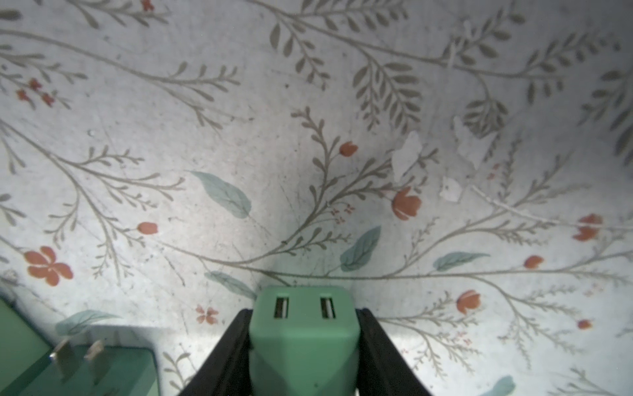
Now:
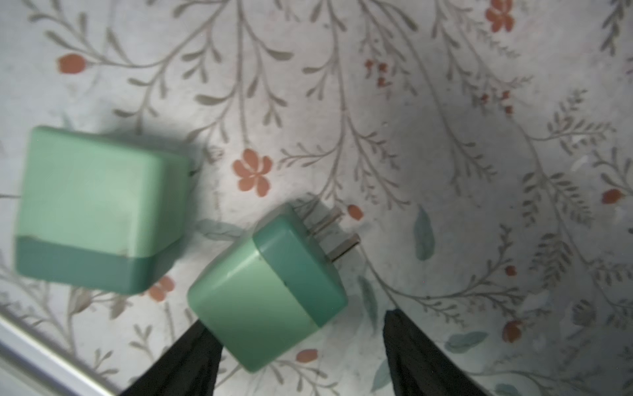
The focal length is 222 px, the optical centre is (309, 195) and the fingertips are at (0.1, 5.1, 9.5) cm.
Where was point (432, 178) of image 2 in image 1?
[179, 137]
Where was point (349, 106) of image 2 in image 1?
[49, 147]
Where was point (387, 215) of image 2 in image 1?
[175, 207]
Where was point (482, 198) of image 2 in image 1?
[247, 107]
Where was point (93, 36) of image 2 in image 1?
out of view
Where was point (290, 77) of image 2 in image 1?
out of view
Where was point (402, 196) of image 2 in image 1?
[171, 179]
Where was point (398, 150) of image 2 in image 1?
[125, 143]
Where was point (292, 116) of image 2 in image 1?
[22, 199]
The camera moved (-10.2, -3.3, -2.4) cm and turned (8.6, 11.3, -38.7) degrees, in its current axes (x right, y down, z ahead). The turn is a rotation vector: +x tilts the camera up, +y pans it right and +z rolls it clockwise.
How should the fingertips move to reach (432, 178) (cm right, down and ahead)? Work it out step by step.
Same point in image 1: (179, 137)
Lens distortion: small
With the camera's turn undone = (179, 137) rotated by (-8.6, -11.3, 38.7) degrees = (187, 78)
Shift in x = 187 - 432 = -245 px
Pixels from centre = 187 - 309 = -122 px
Depth = (focal length * move right - pixels from centre * move ahead) / shift = (222 * (-10.2) - (-122) * (-2.4)) / (-245) = (-2264.4 - 292.8) / (-245) = -2557.2 / (-245) = 10.4 cm
Right of the camera = (x - centre x) * depth / focal length = (432 - 309) * 10.4 / 222 = 5.8 cm
Down from the camera = (y - centre y) * depth / focal length = (178 - 195) * 10.4 / 222 = -0.8 cm
Offset = (right, down, depth) - fingertips = (5.8, -0.8, 10.4) - (0.1, 5.1, 9.5) = (5.7, -5.9, 0.9) cm
Would closing now pinch that exact spot? no
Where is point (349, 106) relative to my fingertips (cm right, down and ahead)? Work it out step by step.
Same point in image 1: (49, 147)
Lens distortion: small
With the camera's turn undone = (49, 147) rotated by (-8.6, -11.3, 38.7) degrees = (53, -20)
Shift in x = 53 - 349 = -296 px
Pixels from centre = 53 - 309 = -256 px
Depth = (focal length * move right - pixels from centre * move ahead) / shift = (222 * (-10.2) - (-256) * (-2.4)) / (-296) = (-2264.4 - 614.4) / (-296) = -2878.8 / (-296) = 9.7 cm
Right of the camera ~ 1.8 cm
Down from the camera ~ -3.6 cm
Offset = (right, down, depth) - fingertips = (1.8, -3.6, 9.7) - (0.1, 5.1, 9.5) = (1.7, -8.7, 0.2) cm
Would closing now pinch that exact spot? no
